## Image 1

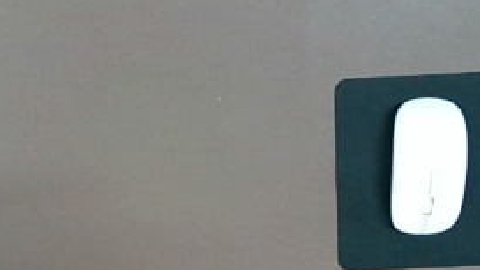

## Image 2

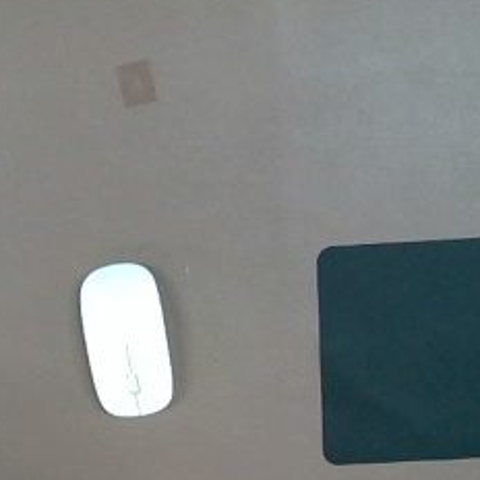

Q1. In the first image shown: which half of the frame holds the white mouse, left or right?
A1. right

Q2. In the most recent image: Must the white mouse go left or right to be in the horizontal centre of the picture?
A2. right

